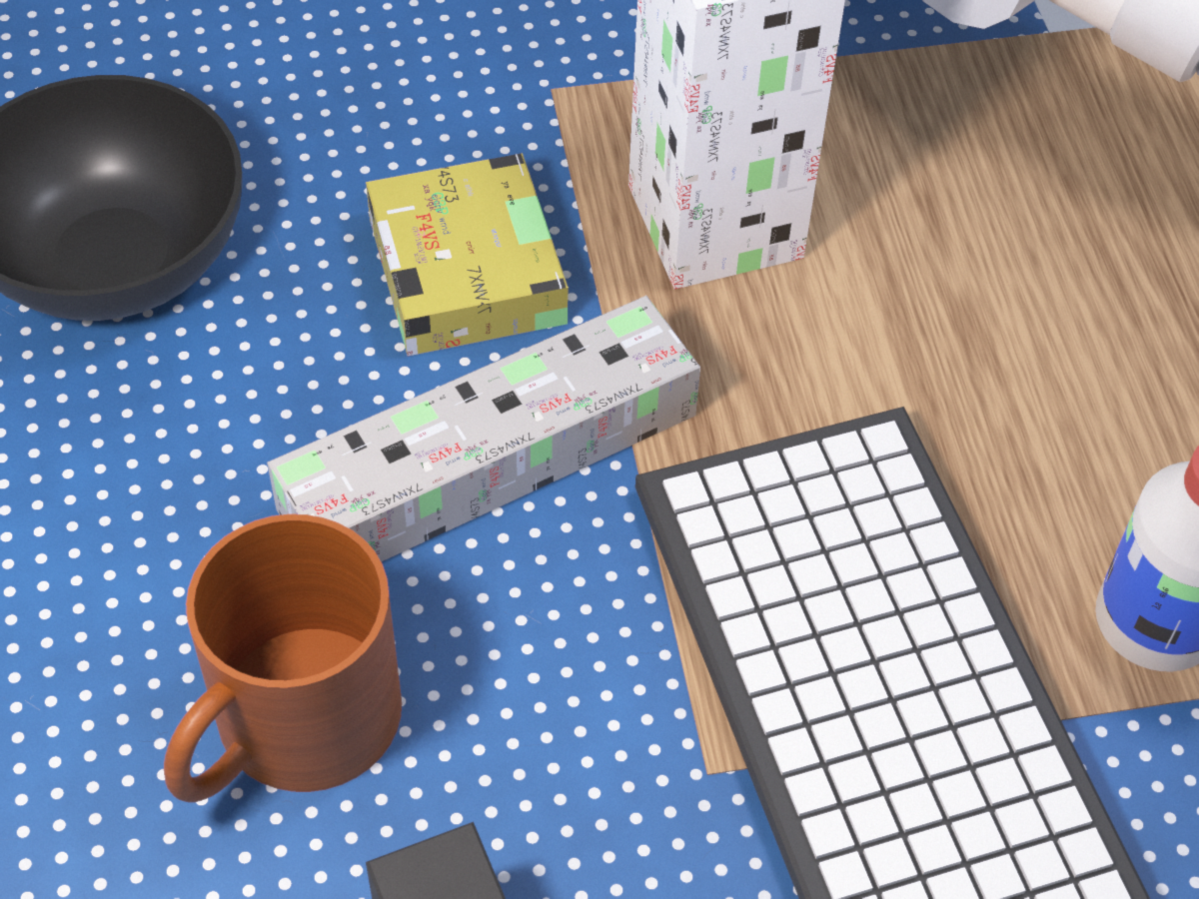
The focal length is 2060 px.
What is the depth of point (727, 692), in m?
0.859
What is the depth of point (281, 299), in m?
0.992
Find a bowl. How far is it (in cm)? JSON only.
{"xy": [112, 195], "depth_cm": 102.0}
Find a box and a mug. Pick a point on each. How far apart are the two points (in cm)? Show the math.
Box: pixel (495, 432), depth ≈ 90.1 cm
Mug: pixel (289, 629), depth ≈ 88.1 cm
Difference across the image ≈ 12.1 cm
Depth difference = 90.1 − 88.1 = 2.0 cm
Distance = √(difference across the image² + depth difference²) = √(12.1² + 2.0²) = 12.3 cm
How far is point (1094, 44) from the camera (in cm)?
110.2
